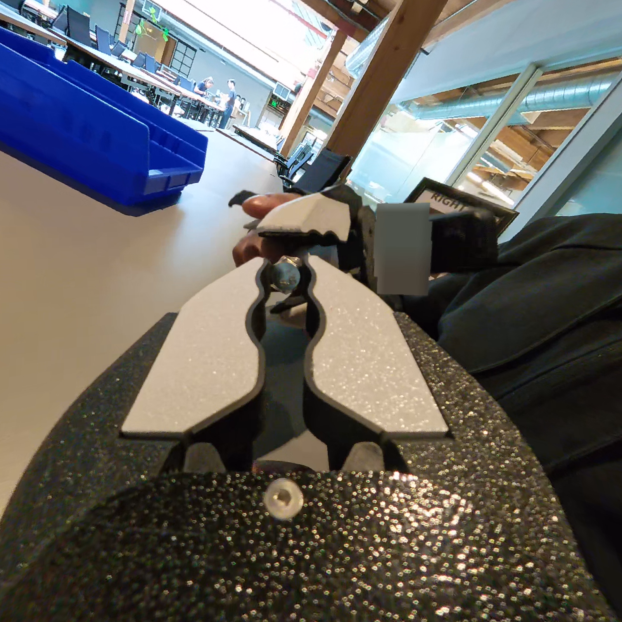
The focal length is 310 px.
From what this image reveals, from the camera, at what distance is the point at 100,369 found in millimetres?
182

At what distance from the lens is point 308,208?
170 mm

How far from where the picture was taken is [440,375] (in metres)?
0.08

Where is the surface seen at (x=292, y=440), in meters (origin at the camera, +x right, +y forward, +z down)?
(-0.015, 0.223, 0.088)

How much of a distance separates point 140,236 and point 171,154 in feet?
0.84

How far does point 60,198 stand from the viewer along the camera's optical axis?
304 mm

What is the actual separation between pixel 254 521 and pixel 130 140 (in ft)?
1.32

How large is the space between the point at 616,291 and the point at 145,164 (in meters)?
0.45

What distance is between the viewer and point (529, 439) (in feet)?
0.70

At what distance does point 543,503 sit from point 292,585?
4.5 centimetres

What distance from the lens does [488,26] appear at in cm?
330.0

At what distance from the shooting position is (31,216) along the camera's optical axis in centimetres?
25.6

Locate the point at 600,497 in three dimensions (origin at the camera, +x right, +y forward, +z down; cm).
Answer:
(14.8, 18.4, 9.5)

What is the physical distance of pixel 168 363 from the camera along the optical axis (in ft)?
0.25

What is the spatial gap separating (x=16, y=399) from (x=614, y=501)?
0.30m

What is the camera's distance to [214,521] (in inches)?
1.92

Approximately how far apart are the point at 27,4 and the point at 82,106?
608.9 cm

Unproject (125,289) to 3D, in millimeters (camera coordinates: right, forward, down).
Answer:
(-158, 249, -19)
